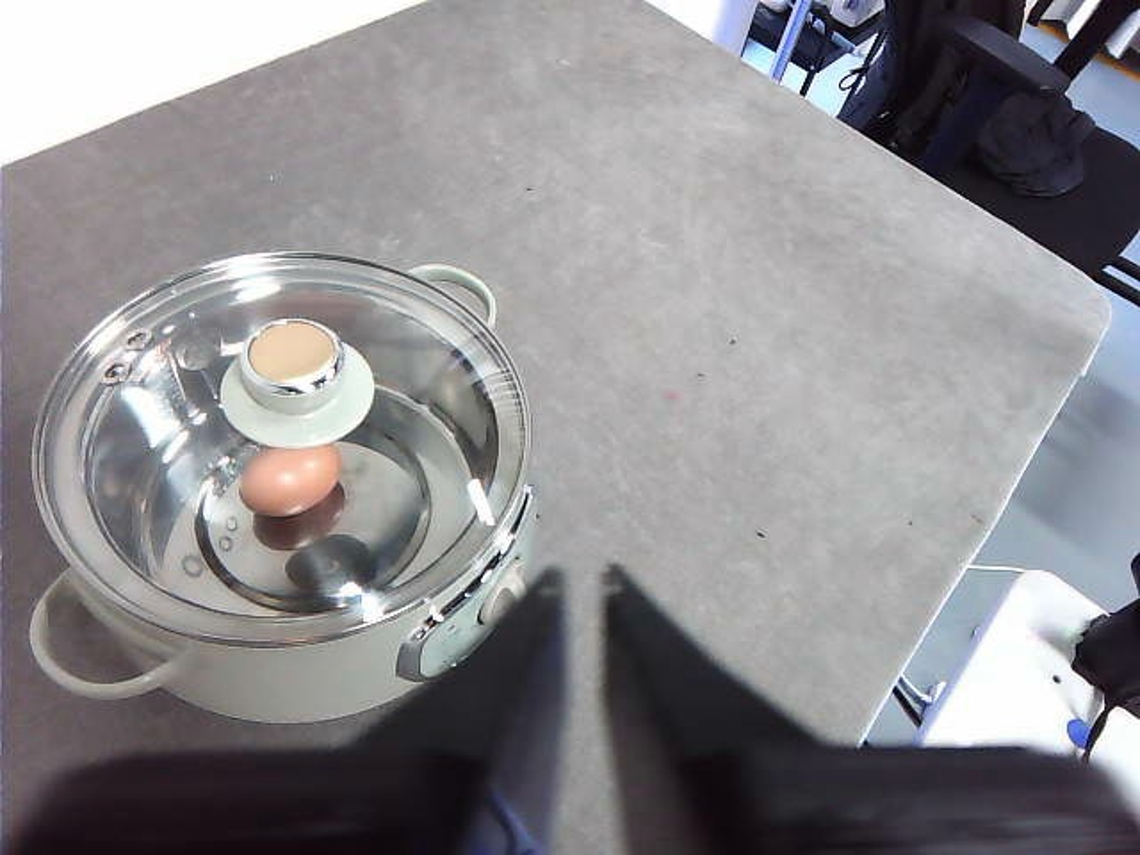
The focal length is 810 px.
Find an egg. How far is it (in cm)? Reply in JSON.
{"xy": [287, 478], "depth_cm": 43.6}
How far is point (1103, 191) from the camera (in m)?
1.548
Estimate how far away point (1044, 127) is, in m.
1.510
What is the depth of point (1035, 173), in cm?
149.3
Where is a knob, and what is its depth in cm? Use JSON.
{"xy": [294, 369], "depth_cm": 37.5}
